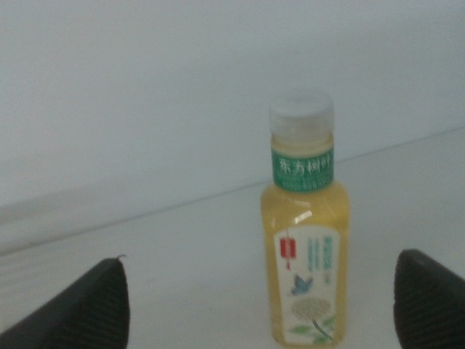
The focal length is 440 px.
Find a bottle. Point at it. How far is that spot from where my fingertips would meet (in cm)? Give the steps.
Where the fingertips would meet: pixel (261, 288), depth: about 11.9 cm
Bottle: pixel (305, 200), depth: about 28.4 cm
Ahead = object depth - fingertip depth = 28.4 - 11.9 = 16.5 cm
Right of the fingertips: about 3.4 cm
Down from the fingertips: about -1.4 cm
Straight-line distance = sqrt(ahead^2 + right^2 + down^2) = sqrt(16.5^2 + 3.4^2 + (-1.4)^2) = 16.9 cm
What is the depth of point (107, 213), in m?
0.516
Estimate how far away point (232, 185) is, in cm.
55.8
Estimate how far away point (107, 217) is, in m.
0.518
